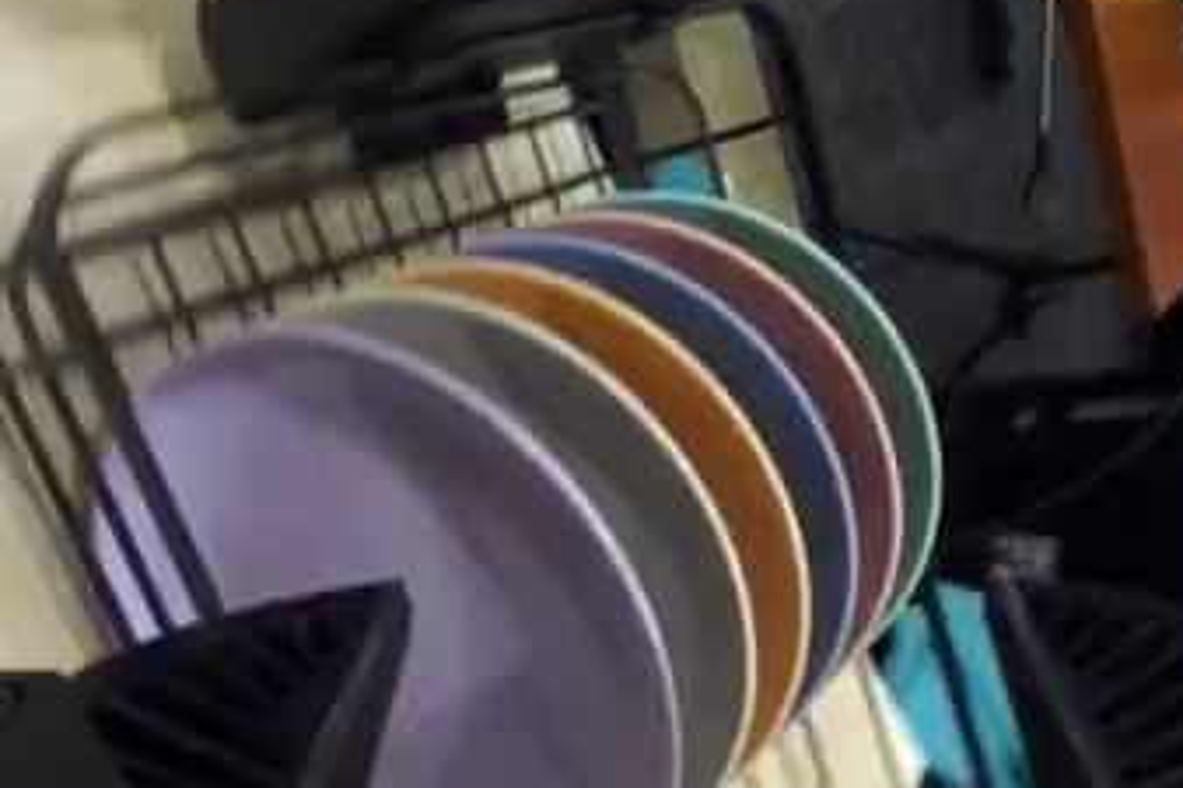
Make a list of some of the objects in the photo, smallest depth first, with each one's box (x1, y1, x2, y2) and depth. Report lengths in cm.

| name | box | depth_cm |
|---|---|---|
| orange plate | [399, 259, 812, 760] | 31.5 |
| blue plate | [469, 231, 858, 700] | 33.6 |
| pink plate | [553, 210, 903, 658] | 35.3 |
| green plate | [606, 193, 942, 637] | 37.3 |

